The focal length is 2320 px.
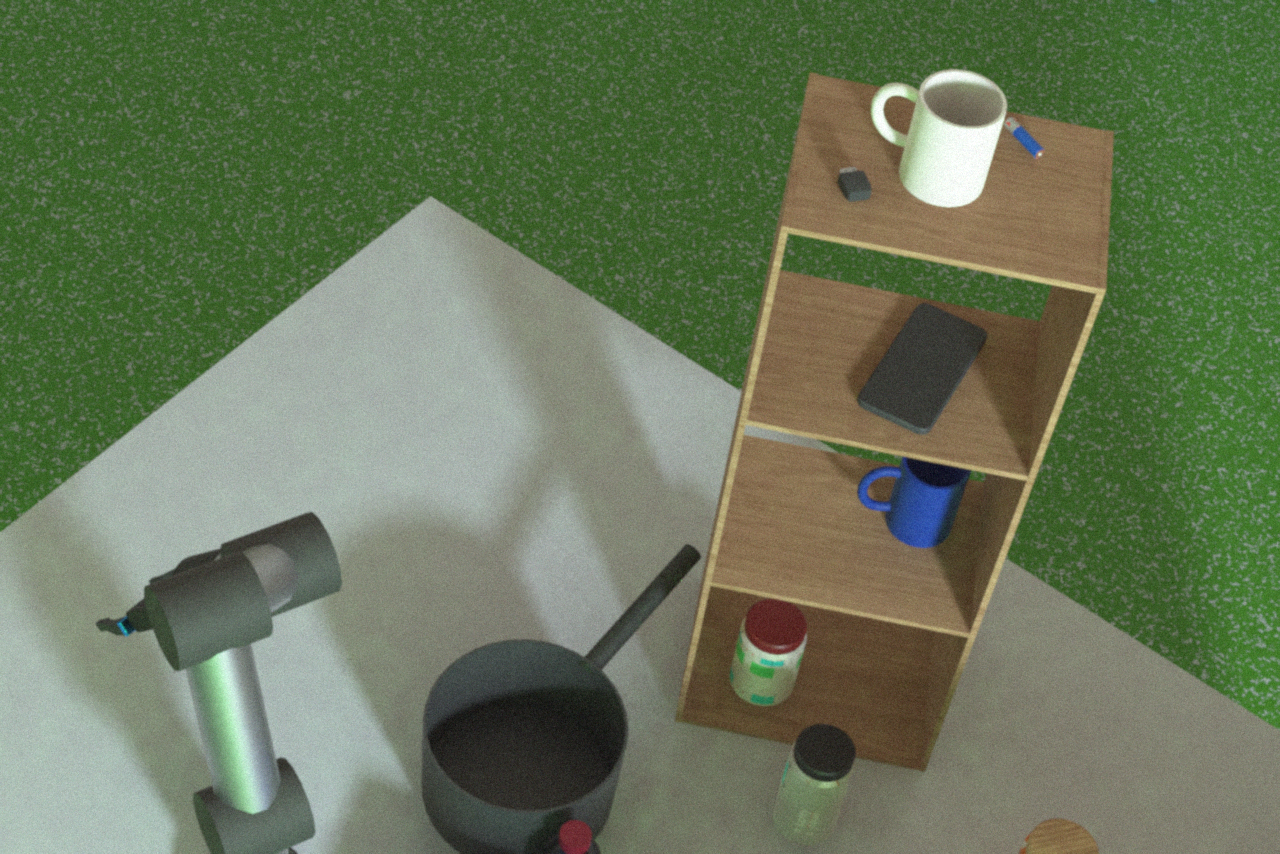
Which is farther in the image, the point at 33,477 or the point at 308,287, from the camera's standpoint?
the point at 308,287

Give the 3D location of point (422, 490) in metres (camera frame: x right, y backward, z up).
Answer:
(-0.241, -2.566, -0.070)

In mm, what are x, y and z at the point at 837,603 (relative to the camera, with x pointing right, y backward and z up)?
(189, -2218, -169)

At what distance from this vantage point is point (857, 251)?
12.615 feet

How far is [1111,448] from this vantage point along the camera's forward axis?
3621mm

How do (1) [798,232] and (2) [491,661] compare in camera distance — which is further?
(2) [491,661]

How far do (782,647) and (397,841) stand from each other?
16.91 inches

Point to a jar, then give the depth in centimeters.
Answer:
[768,652], 234.7 centimeters

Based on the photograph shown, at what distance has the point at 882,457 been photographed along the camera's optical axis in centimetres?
355.8

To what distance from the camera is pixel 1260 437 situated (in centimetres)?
367.0

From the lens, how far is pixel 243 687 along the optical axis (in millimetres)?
2001

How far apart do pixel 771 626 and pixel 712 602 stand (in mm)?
157

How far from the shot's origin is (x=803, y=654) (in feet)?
8.102

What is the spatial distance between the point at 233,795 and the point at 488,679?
1.203 ft

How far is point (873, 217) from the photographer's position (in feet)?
6.155

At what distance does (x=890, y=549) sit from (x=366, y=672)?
56.2 centimetres

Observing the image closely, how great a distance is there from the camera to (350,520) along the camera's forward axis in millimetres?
2528

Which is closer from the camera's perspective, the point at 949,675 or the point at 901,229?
the point at 901,229
